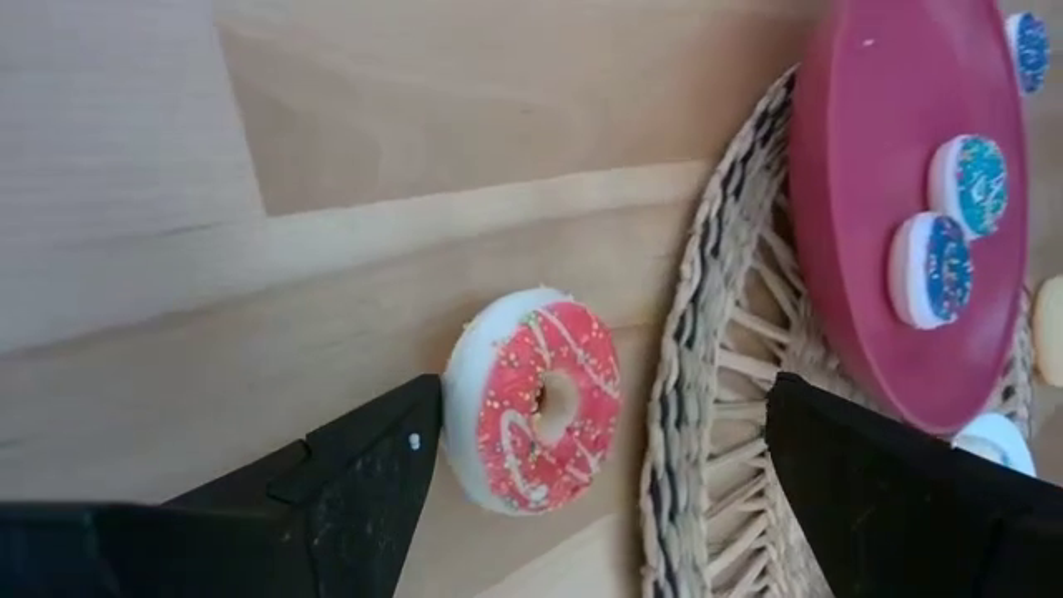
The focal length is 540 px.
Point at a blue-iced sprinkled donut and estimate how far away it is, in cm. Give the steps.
Pixel: (950, 268)
Edges: (949, 218), (949, 321)
Apparent span = 321 - 218 = 103 px
True span ≈ 4.4 cm
Depth = focal length * true span / apparent span = 540 * 4.4 / 103 = 23.1 cm
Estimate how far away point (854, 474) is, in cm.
6.8
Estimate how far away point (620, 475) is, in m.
0.155
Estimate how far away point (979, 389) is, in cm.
24.1
